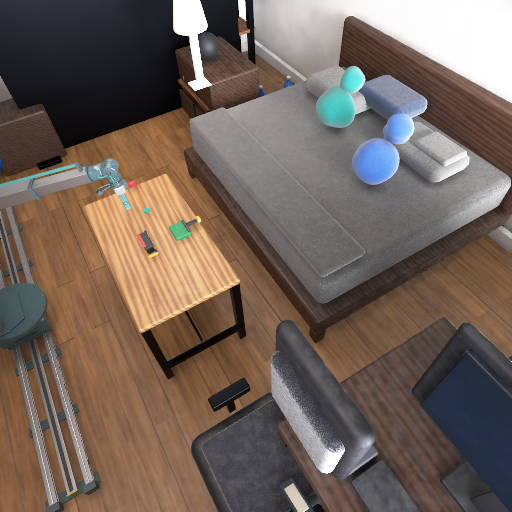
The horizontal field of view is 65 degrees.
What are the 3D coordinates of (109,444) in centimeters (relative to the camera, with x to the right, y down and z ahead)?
(-86.9, 111.9, 240.2)

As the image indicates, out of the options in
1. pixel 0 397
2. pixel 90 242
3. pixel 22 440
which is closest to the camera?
pixel 22 440

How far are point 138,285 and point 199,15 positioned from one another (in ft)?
6.77

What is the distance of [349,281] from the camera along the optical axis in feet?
8.15

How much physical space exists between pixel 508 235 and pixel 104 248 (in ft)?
9.55

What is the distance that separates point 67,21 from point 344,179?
106.36 inches

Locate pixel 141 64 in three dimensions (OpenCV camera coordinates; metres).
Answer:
(-1.124, -1.881, 3.975)

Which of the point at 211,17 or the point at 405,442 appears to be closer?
the point at 405,442

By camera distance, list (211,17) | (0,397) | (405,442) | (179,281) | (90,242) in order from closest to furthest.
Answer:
(405,442), (179,281), (0,397), (90,242), (211,17)

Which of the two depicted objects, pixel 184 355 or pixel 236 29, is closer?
pixel 184 355

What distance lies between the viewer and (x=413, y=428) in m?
1.70

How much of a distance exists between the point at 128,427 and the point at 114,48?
3.28 metres

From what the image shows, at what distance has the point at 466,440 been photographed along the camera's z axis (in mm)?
1312

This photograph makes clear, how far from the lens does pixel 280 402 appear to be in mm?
1624

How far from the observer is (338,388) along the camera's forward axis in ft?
4.11

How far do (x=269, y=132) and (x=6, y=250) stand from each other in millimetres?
2348

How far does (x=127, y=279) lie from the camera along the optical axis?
7.441 feet

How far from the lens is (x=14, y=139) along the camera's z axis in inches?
146.01

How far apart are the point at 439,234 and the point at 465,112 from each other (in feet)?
3.01

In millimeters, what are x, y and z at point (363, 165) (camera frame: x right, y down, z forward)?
(695, -585, 2617)

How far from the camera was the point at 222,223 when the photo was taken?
3441 millimetres

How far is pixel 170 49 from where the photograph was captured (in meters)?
4.02

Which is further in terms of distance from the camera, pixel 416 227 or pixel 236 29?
pixel 236 29
